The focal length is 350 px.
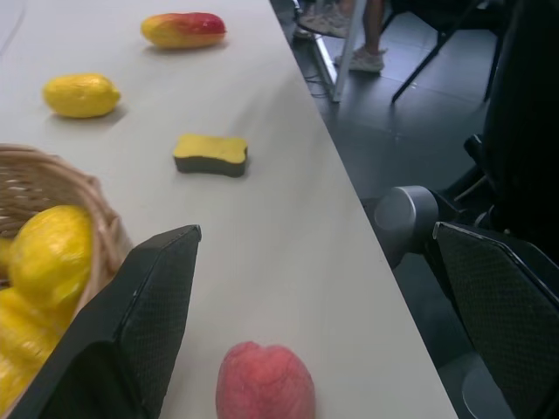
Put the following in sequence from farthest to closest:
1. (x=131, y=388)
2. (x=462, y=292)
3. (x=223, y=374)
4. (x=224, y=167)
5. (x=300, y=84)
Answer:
(x=300, y=84)
(x=224, y=167)
(x=223, y=374)
(x=462, y=292)
(x=131, y=388)

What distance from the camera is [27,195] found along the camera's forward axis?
0.245 meters

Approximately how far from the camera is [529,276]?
0.218 feet

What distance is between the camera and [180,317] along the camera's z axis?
0.082 metres

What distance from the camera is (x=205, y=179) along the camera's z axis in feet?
1.170

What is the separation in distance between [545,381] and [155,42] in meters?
0.566

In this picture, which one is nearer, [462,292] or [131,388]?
[131,388]

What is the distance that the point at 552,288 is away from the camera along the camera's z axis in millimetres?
62

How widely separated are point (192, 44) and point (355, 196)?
1.142ft

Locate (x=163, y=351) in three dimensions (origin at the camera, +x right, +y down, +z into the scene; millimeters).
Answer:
(-24, 29, 70)

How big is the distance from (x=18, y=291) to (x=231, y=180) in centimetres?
20.5

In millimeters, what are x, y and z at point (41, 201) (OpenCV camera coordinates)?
(-172, -7, 246)

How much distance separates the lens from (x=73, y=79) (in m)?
0.379

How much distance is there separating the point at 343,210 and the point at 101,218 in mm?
222

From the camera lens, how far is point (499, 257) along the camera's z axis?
74mm

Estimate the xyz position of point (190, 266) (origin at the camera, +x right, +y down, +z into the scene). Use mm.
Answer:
(-23, 15, 92)

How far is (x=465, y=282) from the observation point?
8.7 centimetres

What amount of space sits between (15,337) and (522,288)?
0.239 m

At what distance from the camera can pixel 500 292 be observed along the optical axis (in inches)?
2.88

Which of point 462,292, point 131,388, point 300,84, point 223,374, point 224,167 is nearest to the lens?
point 131,388

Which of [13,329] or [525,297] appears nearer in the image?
[525,297]

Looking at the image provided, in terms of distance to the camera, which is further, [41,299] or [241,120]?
[241,120]

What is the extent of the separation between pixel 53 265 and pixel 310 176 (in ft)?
0.819
